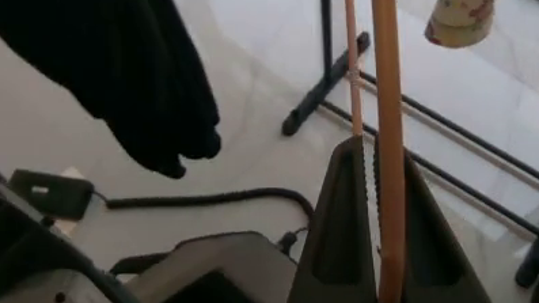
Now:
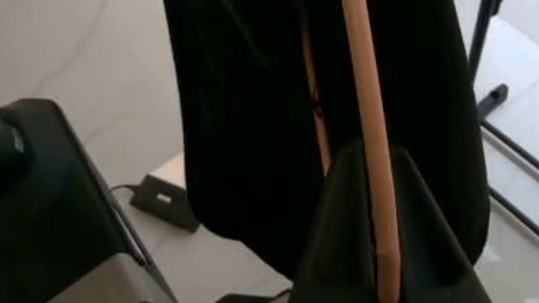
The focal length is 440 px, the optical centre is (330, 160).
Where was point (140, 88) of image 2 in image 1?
out of view
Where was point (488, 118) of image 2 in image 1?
[357, 64]
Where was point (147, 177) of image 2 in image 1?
[17, 171]
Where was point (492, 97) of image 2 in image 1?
[357, 44]
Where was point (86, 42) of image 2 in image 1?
out of view
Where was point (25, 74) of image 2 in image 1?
out of view
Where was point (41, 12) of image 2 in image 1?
out of view
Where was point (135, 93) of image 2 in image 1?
out of view
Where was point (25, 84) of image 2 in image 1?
out of view
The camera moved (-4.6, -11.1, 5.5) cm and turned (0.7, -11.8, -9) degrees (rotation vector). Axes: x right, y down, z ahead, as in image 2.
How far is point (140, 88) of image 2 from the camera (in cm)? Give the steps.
Match in image 1: out of view, so can't triangulate
Depth ≈ 130.6 cm
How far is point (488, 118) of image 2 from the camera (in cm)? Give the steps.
Match in image 1: (357, 64)
Lens distortion: small
With the camera's turn undone = (357, 64) rotated by (-0.7, 11.8, 9) degrees = (465, 79)
Parallax in y = 79 − 118 = -39 px
Pixels from centre = 79 − 160 = -81 px
Depth = (focal length × move down − pixels from centre × move ahead) / parallax = (440 × (-11.1) − (-81) × 5.5) / (-39) = (-4884 − (-445.5)) / (-39) = -4438.5 / (-39) = 113.8 cm
